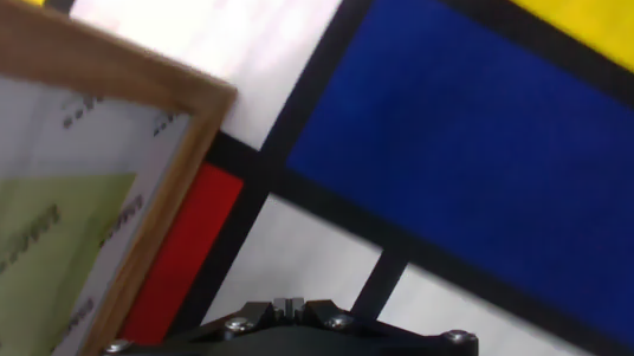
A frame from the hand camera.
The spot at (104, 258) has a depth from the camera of 35.1 cm.
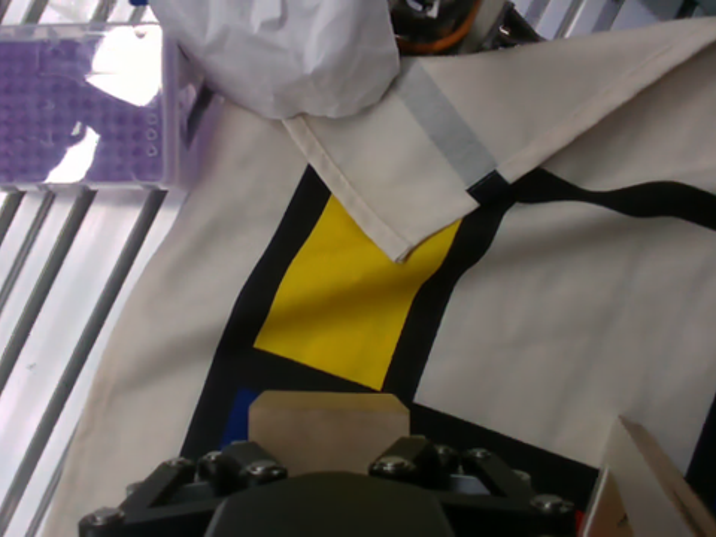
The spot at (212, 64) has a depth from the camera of 37.3 cm.
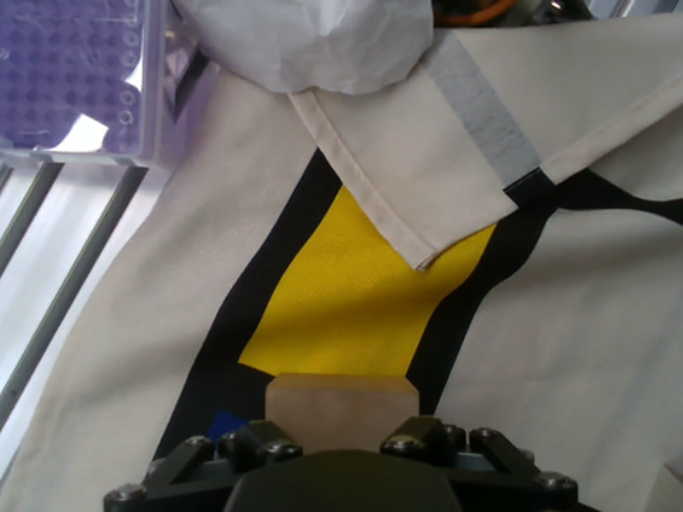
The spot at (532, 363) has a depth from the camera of 32.9 cm.
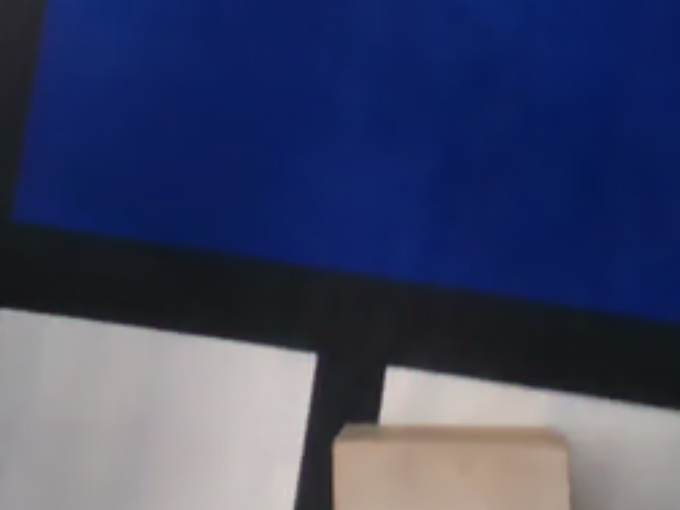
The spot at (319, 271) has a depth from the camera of 36.7 cm.
